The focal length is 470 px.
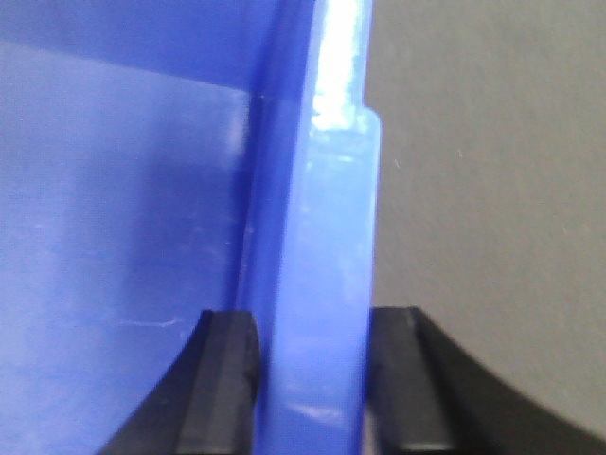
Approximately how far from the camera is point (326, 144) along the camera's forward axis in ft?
0.377

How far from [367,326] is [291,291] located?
0.060 feet

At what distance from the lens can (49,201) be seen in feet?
0.872

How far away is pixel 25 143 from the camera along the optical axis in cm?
27.2

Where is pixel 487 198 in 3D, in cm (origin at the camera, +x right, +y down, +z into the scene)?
(15.9, -1.3, 40.4)

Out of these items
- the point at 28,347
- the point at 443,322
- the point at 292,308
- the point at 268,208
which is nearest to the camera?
the point at 292,308

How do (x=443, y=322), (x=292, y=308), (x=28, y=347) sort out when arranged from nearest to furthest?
(x=292, y=308)
(x=28, y=347)
(x=443, y=322)

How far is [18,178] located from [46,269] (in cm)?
5.6

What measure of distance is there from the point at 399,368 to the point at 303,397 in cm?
2.3

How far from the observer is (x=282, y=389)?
100mm

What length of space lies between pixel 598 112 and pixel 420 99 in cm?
19.1

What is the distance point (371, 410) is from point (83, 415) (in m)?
0.202

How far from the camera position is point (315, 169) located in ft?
0.371

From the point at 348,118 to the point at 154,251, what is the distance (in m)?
0.185

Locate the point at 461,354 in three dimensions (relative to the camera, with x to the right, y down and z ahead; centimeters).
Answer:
(3.0, 2.6, 8.7)

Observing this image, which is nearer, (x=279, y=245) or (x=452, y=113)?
(x=279, y=245)

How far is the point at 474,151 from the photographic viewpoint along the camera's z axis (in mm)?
418

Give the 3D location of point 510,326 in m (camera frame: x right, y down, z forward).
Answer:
(0.163, 0.088, 0.366)

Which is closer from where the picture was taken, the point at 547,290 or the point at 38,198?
the point at 38,198

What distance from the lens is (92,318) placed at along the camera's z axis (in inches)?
9.99

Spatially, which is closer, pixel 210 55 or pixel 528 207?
pixel 210 55

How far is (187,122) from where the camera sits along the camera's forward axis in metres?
0.290

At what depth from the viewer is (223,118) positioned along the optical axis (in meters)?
0.296
